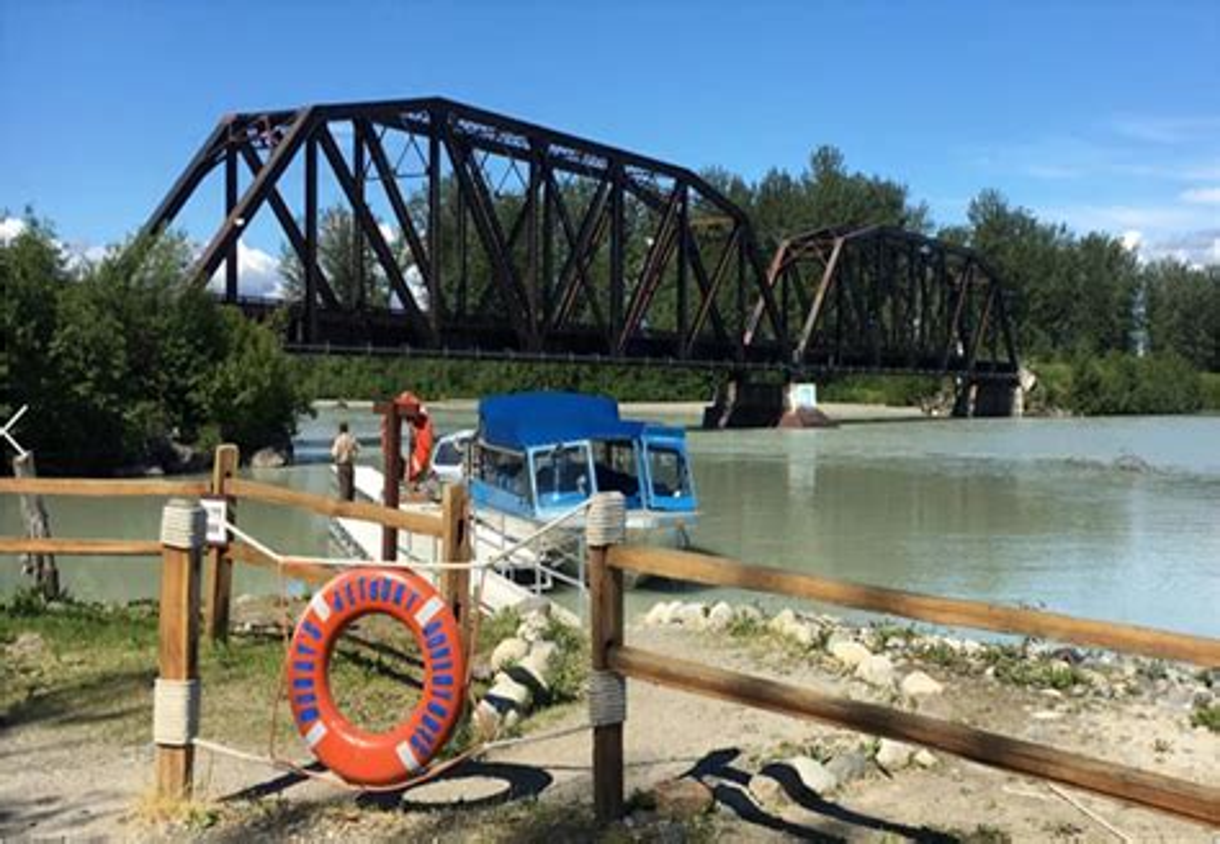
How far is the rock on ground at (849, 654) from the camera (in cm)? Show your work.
Endpoints: (830, 654), (872, 654)
Real span ≈ 34.4 cm
Span in pixels = 872 − 830 = 42 px
Focal length ≈ 1260 px
Distance = focal length × real span / span in pixels = 1260 × 34.4 / 42 = 1032.0 cm
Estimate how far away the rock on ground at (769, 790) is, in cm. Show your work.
Endpoints: (748, 790), (784, 790)
Real span ≈ 18.6 cm
Span in pixels = 784 − 748 = 36 px
Distance = focal length × real span / span in pixels = 1260 × 18.6 / 36 = 651.0 cm
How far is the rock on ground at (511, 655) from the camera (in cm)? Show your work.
Endpoints: (490, 661), (528, 643)
Real span ≈ 32.1 cm
Span in pixels = √((528 − 490)² + (661 − 643)²) = 42 px
Distance = focal length × real span / span in pixels = 1260 × 32.1 / 42 = 963.0 cm
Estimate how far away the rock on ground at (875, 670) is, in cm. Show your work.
Endpoints: (855, 671), (895, 670)
Real span ≈ 31.8 cm
Span in pixels = √((895 − 855)² + (671 − 670)²) = 40 px
Distance = focal length × real span / span in pixels = 1260 × 31.8 / 40 = 1001.7 cm
